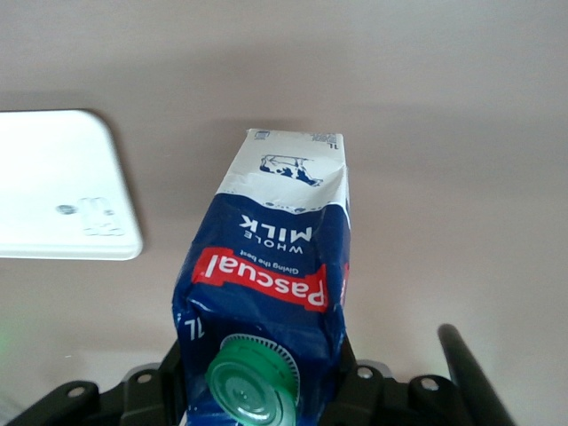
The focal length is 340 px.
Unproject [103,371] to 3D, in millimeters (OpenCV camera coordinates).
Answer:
(-368, 317, 685)

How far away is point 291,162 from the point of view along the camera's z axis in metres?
0.218

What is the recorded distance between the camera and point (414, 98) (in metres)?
0.364

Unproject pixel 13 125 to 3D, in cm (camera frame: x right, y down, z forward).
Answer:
(-34.2, -11.2, 42.7)

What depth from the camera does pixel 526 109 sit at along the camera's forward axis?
0.357m

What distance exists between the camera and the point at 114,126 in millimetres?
417

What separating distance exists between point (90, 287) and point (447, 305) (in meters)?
0.566

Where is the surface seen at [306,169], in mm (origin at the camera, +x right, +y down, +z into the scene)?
(13, -28, 213)

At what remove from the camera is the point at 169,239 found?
0.496 metres

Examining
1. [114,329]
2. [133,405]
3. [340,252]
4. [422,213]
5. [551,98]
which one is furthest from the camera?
[114,329]

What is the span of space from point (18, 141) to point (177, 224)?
8.89 inches

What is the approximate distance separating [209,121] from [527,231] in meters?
0.414

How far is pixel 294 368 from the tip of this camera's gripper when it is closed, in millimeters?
54

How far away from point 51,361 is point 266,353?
786 millimetres

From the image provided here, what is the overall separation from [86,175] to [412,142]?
0.412m

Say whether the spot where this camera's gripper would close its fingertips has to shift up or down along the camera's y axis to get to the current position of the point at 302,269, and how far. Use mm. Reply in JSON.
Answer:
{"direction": "up", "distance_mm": 38}

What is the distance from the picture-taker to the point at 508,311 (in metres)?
0.495

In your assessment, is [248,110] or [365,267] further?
[365,267]

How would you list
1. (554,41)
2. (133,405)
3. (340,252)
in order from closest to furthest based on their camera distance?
(133,405) < (340,252) < (554,41)

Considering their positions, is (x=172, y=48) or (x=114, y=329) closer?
(x=172, y=48)

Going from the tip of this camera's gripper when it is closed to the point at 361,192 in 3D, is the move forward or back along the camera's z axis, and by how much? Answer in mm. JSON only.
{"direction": "forward", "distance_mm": 261}

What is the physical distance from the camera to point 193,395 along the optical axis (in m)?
0.125

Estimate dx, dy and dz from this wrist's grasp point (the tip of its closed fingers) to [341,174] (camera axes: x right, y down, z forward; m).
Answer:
(0.045, -0.085, 0.050)

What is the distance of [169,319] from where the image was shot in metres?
0.584

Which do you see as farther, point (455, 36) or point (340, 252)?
point (455, 36)

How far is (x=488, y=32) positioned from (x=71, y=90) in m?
0.454

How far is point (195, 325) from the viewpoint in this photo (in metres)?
0.121
